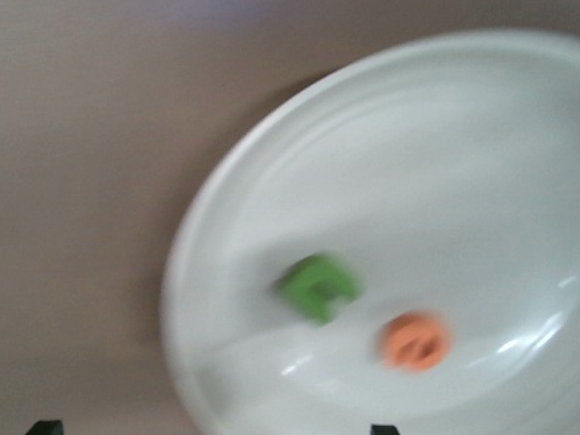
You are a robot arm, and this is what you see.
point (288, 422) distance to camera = 22.2 cm
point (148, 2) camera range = 16.5 cm
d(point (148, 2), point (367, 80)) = 7.4 cm
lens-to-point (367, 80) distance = 16.5 cm
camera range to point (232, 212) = 18.1 cm
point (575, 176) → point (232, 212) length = 12.1 cm
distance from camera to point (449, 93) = 17.3 cm
